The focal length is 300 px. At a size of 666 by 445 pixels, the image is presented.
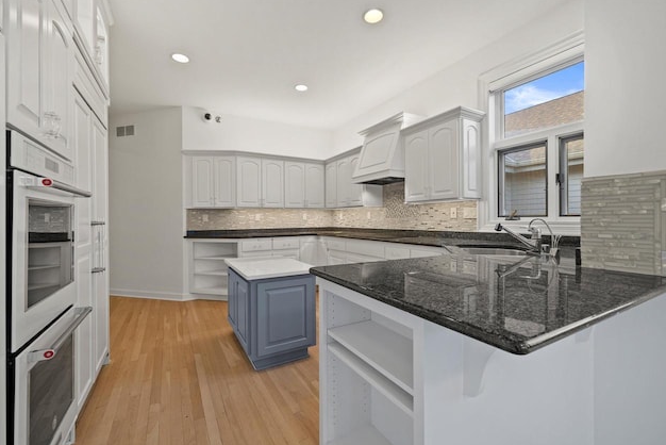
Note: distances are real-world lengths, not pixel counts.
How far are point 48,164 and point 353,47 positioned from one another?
2.84m

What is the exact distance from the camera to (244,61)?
3422mm

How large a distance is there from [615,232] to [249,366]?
2.46 meters

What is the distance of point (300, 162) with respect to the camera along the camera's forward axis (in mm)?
5410

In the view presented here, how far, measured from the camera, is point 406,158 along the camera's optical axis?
12.2ft

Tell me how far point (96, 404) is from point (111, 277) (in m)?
3.52

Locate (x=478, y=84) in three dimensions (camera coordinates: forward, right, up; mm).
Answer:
(3250, 1559, 1479)

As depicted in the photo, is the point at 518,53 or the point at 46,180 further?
the point at 518,53

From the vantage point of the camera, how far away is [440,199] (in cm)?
329

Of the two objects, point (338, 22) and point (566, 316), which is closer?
point (566, 316)

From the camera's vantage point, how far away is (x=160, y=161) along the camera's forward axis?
4.71 meters

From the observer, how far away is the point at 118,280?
482 centimetres

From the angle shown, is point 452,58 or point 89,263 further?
point 452,58

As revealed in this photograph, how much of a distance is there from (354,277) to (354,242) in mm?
3207

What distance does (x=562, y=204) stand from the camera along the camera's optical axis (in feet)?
8.87

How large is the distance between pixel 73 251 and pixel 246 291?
1.14 metres

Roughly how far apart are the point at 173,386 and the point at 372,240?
2.63 m

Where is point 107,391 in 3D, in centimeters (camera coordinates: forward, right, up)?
(209, -155, -116)

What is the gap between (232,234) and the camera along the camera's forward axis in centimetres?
480

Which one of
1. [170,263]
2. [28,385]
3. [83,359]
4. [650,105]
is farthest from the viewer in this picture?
[170,263]

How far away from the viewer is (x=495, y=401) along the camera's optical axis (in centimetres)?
94

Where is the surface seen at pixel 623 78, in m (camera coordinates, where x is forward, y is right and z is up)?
(1.30, 1.25, 0.62)

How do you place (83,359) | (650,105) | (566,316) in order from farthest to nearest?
(83,359), (650,105), (566,316)
